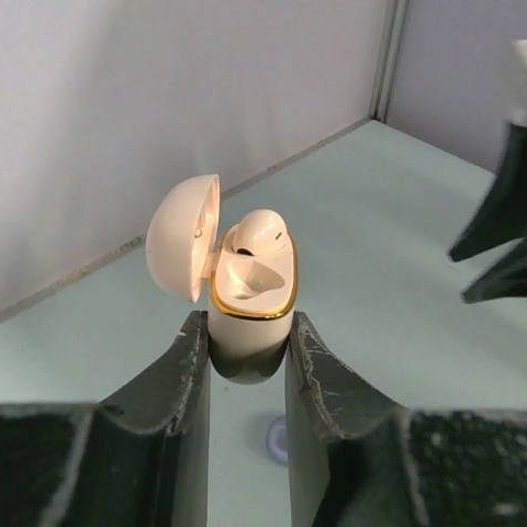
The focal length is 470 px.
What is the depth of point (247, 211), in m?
0.710
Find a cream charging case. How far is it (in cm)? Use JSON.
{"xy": [251, 280], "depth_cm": 12.4}
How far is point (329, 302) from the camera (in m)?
0.581
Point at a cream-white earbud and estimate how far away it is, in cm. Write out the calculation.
Location: (258, 240)
Endpoints: (235, 232), (287, 232)
Size in pixels = 287 - 235 = 52 px
Real size ≈ 1.4 cm
Distance = focal length · real size / size in pixels = 470 · 1.4 / 52 = 12.7 cm
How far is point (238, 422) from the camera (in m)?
0.074
